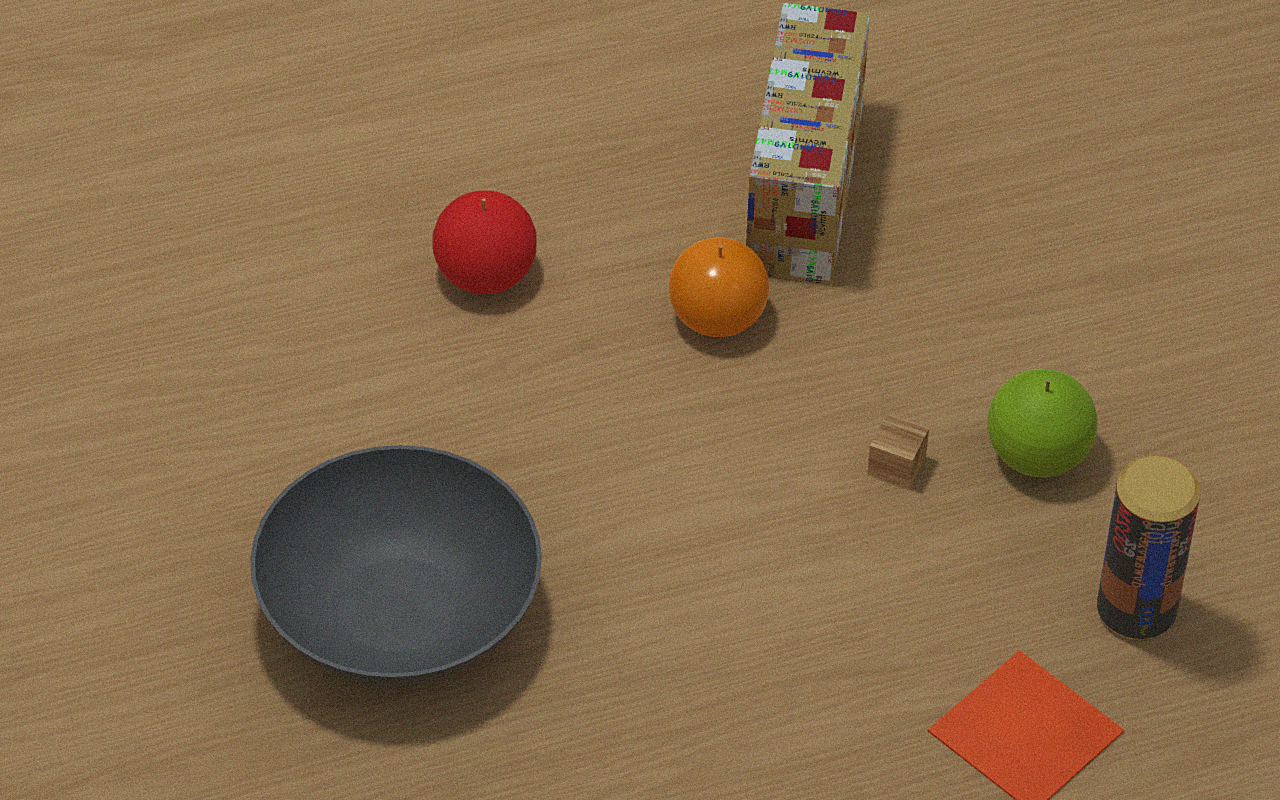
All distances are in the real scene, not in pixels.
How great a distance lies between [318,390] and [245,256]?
0.14m

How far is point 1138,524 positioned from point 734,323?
35.9cm

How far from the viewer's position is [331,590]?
2650mm

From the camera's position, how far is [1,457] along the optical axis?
107.27 inches

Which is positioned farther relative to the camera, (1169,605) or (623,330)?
(623,330)

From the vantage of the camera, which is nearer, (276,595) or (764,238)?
(276,595)

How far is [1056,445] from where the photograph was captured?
8.790ft

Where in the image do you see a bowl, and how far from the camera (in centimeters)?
(396,564), 266.6 centimeters

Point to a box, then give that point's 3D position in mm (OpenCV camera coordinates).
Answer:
(807, 142), at (116, -178, 2781)

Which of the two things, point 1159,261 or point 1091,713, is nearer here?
point 1091,713

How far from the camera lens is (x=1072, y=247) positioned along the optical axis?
2859mm

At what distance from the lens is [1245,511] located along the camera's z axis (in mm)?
2709

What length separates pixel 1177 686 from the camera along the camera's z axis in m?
2.62

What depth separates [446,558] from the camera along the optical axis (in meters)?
2.67

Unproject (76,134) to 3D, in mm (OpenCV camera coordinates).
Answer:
(-408, -192, 2916)

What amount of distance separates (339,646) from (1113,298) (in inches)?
24.15

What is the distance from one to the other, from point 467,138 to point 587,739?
1.758 feet

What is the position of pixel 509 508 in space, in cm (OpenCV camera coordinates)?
(-8.6, 7.1, 264.8)

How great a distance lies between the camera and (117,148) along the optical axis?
9.541ft
